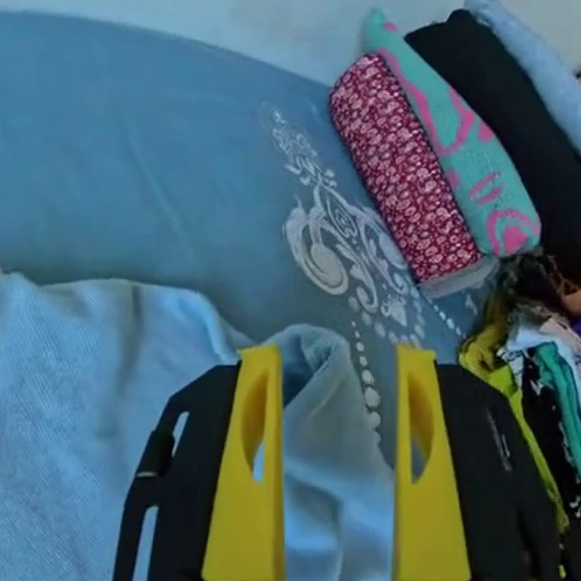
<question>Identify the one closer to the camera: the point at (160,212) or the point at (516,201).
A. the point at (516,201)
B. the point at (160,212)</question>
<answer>B</answer>
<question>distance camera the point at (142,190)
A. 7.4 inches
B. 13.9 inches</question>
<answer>B</answer>
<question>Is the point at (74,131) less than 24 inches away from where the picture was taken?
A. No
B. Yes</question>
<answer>B</answer>
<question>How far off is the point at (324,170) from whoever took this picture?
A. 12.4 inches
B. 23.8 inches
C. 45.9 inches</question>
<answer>B</answer>
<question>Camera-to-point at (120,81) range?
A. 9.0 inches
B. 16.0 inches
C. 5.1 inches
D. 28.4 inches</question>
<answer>B</answer>
